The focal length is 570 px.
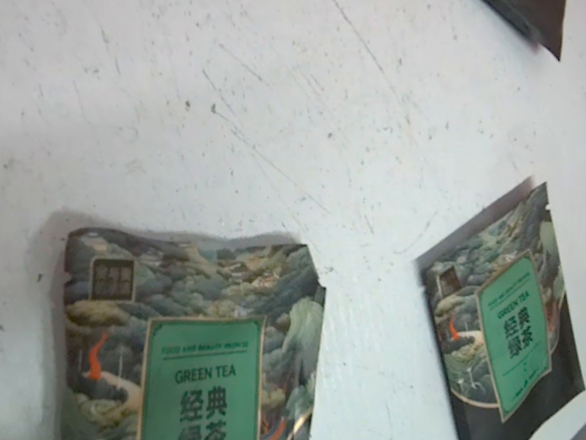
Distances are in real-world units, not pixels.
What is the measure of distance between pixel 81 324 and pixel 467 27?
0.173m

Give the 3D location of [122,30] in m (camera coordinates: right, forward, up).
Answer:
(-0.041, 0.128, 0.042)

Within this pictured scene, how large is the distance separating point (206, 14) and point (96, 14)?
31 mm

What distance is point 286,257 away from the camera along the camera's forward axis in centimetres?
15.3

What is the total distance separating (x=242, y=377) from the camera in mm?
147

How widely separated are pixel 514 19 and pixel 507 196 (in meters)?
0.063

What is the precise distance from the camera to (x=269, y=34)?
0.516 ft

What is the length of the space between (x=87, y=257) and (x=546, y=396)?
205 mm

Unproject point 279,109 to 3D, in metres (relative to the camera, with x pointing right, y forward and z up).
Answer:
(-0.005, 0.160, 0.030)

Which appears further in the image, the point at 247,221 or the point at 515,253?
the point at 515,253

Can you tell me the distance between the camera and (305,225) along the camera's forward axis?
167mm

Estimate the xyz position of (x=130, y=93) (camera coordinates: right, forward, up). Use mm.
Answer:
(-40, 130, 29)

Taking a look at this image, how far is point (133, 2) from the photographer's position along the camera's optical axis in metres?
0.130

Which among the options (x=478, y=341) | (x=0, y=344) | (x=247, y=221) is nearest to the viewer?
(x=0, y=344)

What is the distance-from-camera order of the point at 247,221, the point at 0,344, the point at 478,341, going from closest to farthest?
the point at 0,344 < the point at 247,221 < the point at 478,341

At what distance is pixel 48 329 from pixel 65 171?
0.108 feet

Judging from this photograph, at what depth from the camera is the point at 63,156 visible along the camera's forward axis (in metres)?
0.119

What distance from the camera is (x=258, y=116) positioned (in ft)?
0.509

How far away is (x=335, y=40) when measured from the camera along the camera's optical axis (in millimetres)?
174

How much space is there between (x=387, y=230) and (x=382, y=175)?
0.66 inches

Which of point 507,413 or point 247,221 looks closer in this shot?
point 247,221

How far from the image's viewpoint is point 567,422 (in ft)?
0.882
